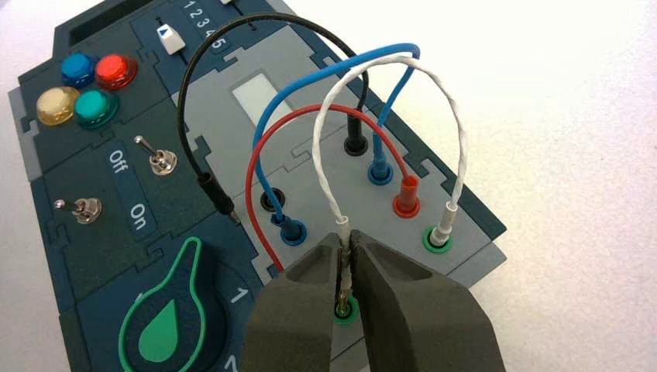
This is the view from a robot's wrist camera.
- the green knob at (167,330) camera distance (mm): 145
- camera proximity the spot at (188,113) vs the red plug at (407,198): red plug at (407,198)
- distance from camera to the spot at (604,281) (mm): 219
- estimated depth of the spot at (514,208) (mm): 247
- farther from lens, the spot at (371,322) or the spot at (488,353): spot at (371,322)
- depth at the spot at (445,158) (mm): 272
